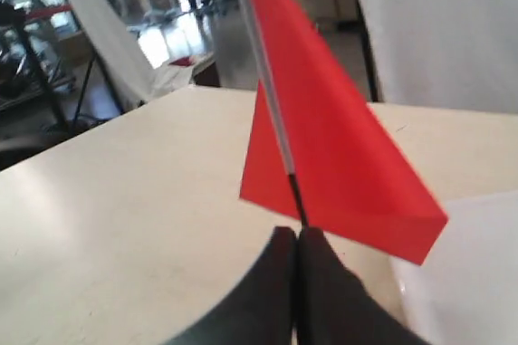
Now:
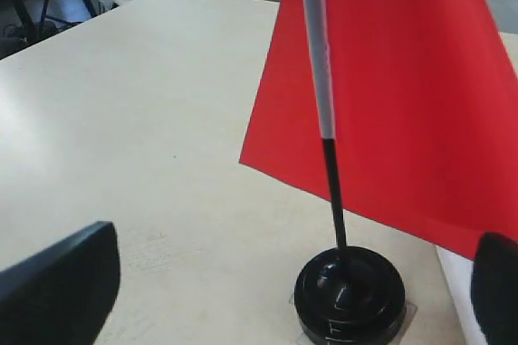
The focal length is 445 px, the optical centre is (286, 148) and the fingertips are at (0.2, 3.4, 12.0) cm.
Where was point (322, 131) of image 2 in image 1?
[286, 170]
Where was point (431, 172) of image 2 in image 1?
[352, 187]
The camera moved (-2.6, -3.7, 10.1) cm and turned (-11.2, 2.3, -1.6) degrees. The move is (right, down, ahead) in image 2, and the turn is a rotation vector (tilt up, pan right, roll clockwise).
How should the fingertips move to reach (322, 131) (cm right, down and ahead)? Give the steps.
Match in image 1: (286, 170)
Lens distortion: small
Corrected for the turn = (286, 170) rotated by (11.2, -2.3, 1.6) degrees = (269, 82)
Shift in x = 269 - 322 = -53 px
Pixels from centre = 269 - 286 = -17 px
Depth = (focal length × move right - pixels from centre × move ahead) / shift = (445 × (-2.6) - (-17) × 10.1) / (-53) = (-1157 - (-171.7)) / (-53) = -985.3 / (-53) = 18.6 cm
Right of the camera = (x - centre x) × depth / focal length = (322 - 286) × 18.6 / 445 = 1.5 cm
Down from the camera = (y - centre y) × depth / focal length = (131 - 148) × 18.6 / 445 = -0.7 cm
Offset = (right, down, depth) - fingertips = (1.5, -0.7, 18.6) - (0.2, 3.4, 12.0) = (1.3, -4.1, 6.6) cm
Between the fingers? no
